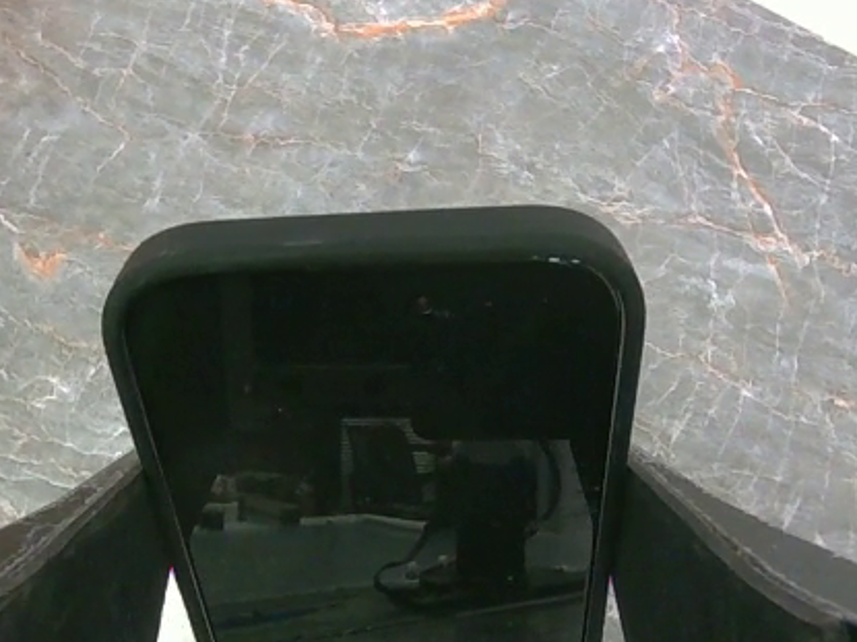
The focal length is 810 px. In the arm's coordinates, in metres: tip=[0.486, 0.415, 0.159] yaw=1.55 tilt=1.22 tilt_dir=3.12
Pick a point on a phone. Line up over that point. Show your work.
Phone: pixel (374, 370)
Spot straight below the gripper: (390, 461)
Error right in the image ≈ -0.002 m
Error up in the image ≈ 0.005 m
Image right, in the arm's axes = (cos(yaw), sin(yaw)) = (cos(1.55), sin(1.55)) = (0.021, 1.000)
Image up, in the arm's axes = (-sin(yaw), cos(yaw)) = (-1.000, 0.021)
Move = error right * image right + error up * image up = -0.002 * (0.021, 1.000) + 0.005 * (-1.000, 0.021) = (-0.005, -0.002) m
Goal = tip + move = (0.486, 0.415) + (-0.005, -0.002) = (0.481, 0.413) m
Length of the move = sqrt((-0.005)^2 + (-0.002)^2) = 0.005 m
Lined up before moving (within 0.02 m)? 0.005 < 0.02, so yes
